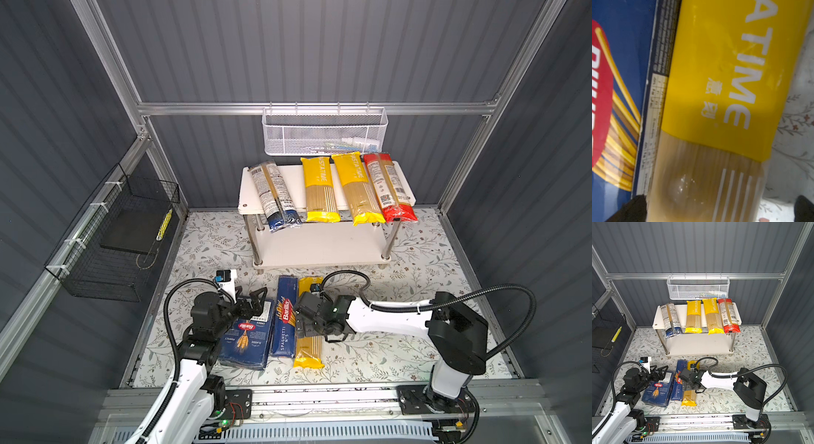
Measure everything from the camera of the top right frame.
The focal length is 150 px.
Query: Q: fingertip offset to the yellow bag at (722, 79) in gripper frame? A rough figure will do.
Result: Right: 3 millimetres, up: 67 millimetres and forward: 25 millimetres.
